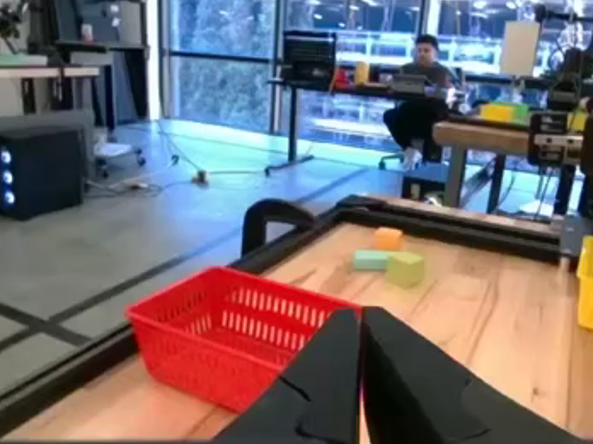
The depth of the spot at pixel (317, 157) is 4.98 m.
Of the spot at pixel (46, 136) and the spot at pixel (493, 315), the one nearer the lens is the spot at pixel (493, 315).
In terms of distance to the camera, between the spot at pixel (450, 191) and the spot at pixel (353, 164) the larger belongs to the spot at pixel (353, 164).
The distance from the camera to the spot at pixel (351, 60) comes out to 4.62 m.
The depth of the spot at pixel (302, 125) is 4.98 m.
